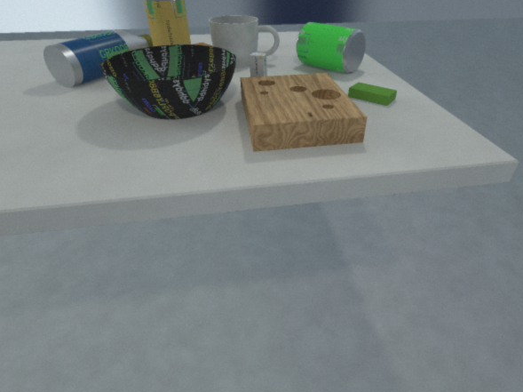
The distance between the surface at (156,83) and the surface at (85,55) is 245 mm.
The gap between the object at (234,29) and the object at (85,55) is 121 mm.
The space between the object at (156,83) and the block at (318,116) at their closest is 13 mm.
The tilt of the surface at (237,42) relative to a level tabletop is 86°.
